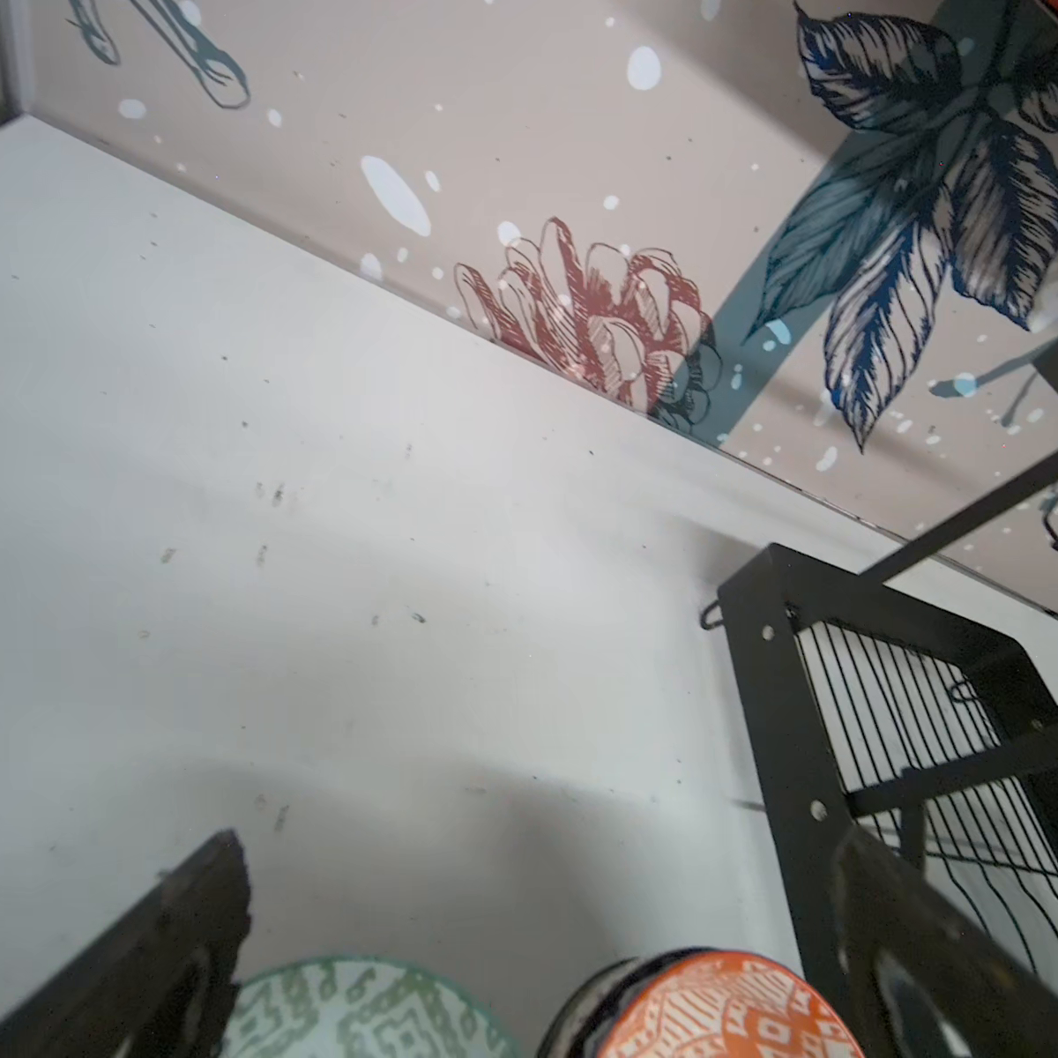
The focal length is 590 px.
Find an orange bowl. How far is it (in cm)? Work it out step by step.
Position in the image: (719, 1009)
Edge pixels: (568, 1002), (827, 1002)
Size in the image = 827 - 568 = 259 px
Physical size ~ 7.8 cm
Distance from the camera = focal length * physical size / size in the image = 590 * 7.8 / 259 = 17.8 cm
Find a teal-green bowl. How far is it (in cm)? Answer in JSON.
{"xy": [352, 1015], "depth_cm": 14.3}
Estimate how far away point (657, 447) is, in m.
0.523
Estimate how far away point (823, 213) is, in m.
0.466
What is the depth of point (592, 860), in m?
0.287
